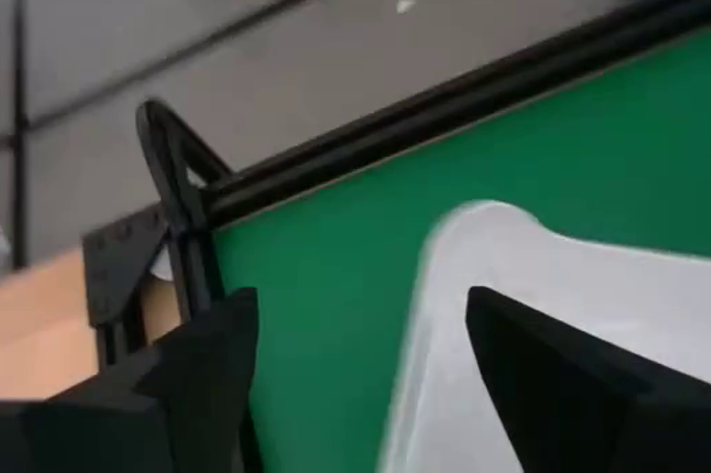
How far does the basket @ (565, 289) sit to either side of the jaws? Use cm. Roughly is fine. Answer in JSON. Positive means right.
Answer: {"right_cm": 10}
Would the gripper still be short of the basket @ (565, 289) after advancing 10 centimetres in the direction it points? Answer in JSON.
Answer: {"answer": false}
